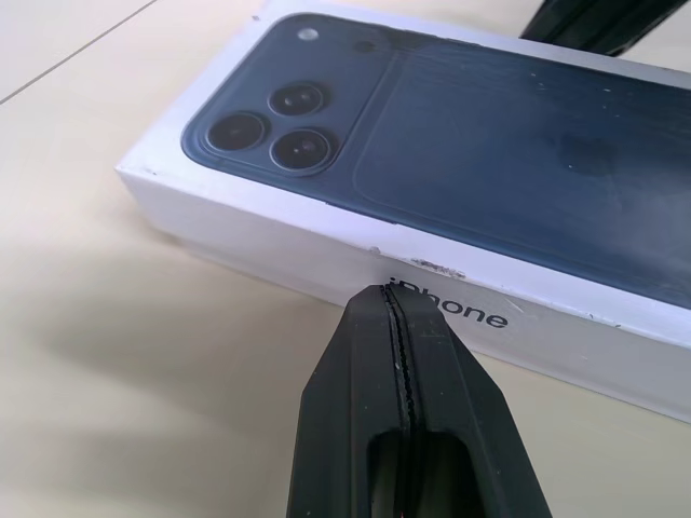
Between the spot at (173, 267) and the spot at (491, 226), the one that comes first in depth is the spot at (491, 226).
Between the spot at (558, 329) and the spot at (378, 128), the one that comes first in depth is the spot at (558, 329).
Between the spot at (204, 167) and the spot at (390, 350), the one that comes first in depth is the spot at (390, 350).
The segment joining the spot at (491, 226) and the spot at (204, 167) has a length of 6.7 cm.
